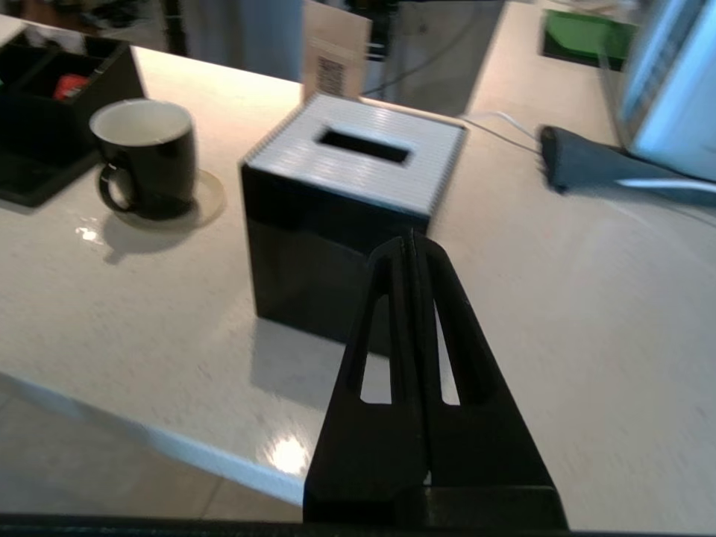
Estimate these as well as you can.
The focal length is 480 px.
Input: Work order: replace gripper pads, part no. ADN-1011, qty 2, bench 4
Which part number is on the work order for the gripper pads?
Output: The part number is ADN-1011.
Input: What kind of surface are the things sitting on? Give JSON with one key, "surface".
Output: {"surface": "pale, shiny countertop"}
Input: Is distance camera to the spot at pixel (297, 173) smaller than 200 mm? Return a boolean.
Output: false
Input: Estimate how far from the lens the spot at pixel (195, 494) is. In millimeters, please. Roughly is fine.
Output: 1145 mm
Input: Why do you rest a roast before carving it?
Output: Resting lets the juices settle back into the meat so fewer run out when you cut it.
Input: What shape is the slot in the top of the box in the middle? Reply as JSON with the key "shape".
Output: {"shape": "rectangular"}
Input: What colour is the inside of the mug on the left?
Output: The inside of the mug is white.
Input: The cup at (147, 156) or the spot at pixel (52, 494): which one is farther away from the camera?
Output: the spot at pixel (52, 494)
